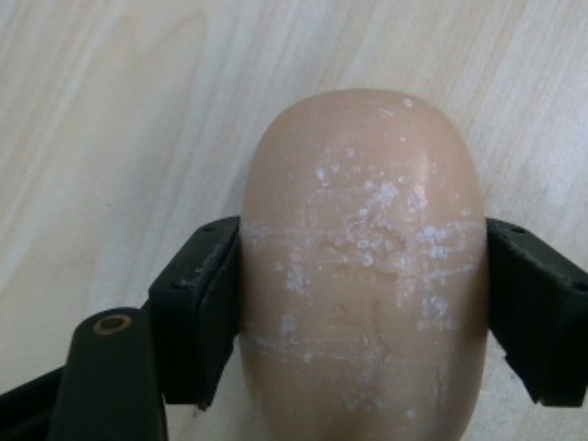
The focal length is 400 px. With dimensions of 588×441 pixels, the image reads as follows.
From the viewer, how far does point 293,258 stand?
0.076 metres

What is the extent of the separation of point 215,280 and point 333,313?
0.023 metres

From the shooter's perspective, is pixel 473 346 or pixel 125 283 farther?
pixel 125 283

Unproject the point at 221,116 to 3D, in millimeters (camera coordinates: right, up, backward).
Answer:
(-21, 31, -121)

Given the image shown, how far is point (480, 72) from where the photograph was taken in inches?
4.32

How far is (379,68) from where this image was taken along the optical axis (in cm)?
11.4

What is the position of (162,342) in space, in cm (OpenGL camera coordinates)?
(-2.2, -2.1, -7.0)

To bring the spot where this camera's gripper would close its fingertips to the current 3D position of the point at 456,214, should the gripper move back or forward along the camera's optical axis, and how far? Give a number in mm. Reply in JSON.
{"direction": "back", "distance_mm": 36}

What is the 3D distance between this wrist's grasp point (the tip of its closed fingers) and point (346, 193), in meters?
0.040

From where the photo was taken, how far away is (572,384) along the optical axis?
67 mm

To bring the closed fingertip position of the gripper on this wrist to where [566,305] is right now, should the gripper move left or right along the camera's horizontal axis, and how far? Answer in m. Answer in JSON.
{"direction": "right", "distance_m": 0.027}

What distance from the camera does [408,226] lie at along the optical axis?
0.073m

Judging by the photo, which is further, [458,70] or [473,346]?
[458,70]

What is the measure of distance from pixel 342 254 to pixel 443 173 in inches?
1.02

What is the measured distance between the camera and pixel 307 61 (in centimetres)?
11.7

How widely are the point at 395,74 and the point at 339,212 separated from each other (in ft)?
0.198

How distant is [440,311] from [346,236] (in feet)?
0.075

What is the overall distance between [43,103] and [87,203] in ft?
0.113

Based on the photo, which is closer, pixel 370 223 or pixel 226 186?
pixel 370 223

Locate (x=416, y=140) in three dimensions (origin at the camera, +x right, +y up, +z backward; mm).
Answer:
(24, 16, -77)

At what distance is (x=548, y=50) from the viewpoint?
10.7cm

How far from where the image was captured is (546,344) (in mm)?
67

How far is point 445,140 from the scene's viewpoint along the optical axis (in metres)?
0.080

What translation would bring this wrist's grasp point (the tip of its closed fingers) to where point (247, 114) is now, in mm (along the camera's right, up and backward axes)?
(-32, 39, -7)
